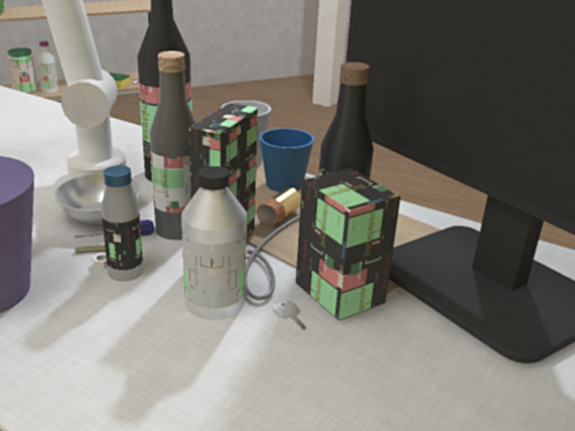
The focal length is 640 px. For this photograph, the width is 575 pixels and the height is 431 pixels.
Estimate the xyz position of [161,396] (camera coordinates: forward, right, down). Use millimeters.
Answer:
(568, -113, 163)

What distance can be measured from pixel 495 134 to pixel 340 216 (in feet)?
0.62

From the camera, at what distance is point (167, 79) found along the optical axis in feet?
2.38

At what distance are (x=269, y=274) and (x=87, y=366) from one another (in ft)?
0.79

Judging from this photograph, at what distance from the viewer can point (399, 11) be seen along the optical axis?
741mm

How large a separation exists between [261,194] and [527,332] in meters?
0.41

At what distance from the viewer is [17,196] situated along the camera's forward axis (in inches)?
23.89

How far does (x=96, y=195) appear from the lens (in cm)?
88.5

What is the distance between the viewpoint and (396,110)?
784mm

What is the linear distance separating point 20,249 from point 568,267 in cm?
63.3

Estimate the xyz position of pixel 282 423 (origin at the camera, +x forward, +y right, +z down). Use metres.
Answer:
(0.550, -0.005, 0.178)

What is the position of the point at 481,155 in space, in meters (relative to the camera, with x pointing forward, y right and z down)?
(0.700, 0.205, -0.064)

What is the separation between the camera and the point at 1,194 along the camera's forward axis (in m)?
0.61

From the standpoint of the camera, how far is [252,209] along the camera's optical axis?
0.80 meters

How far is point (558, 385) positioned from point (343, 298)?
0.688 feet

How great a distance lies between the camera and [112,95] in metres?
0.90

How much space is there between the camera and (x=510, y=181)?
0.68 meters
